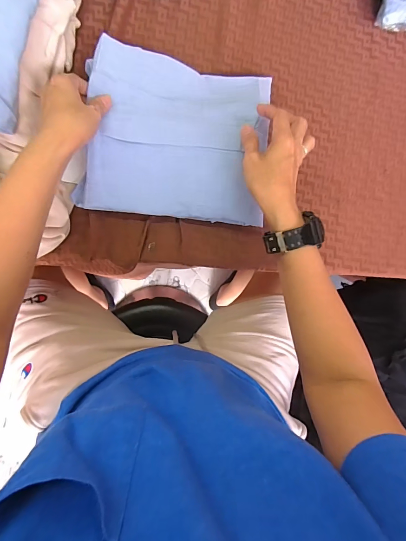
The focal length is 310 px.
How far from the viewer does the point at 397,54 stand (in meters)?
0.533

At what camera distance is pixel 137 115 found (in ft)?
1.401

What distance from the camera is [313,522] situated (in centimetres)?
21.2

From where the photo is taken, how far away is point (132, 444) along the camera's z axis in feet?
0.887

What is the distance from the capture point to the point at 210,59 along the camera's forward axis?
1.593 ft

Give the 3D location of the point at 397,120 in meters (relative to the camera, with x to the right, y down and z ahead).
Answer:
(0.329, -0.253, 0.528)

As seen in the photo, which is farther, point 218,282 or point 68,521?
point 218,282

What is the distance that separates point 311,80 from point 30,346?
62.1cm

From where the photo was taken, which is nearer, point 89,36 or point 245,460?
point 245,460

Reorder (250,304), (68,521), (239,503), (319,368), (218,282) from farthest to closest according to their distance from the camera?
(218,282)
(250,304)
(319,368)
(239,503)
(68,521)

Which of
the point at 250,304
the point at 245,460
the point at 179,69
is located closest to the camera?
the point at 245,460

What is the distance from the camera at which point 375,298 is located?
578 millimetres

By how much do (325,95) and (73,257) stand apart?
473 millimetres

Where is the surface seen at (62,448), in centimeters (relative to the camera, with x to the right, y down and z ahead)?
(-10.5, 13.4, 23.5)

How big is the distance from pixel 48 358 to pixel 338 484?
40.9cm

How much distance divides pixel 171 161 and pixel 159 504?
1.240ft

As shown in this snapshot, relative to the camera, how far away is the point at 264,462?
0.256 m

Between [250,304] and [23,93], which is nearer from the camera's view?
[23,93]

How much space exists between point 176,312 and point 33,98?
40.0 centimetres

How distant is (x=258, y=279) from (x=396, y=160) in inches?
12.66

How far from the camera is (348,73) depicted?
0.518m

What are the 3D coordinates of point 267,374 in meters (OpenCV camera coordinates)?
(0.110, 0.179, 0.537)

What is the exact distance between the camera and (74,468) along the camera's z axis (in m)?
0.222
